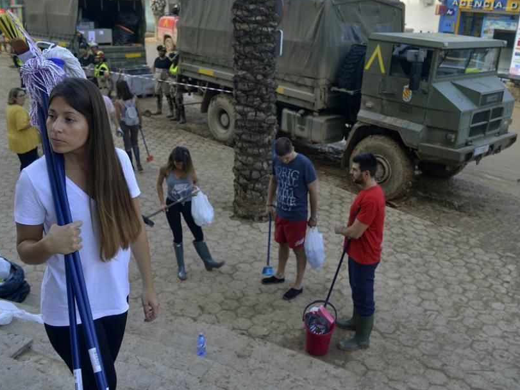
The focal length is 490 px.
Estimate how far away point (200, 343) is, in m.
4.125
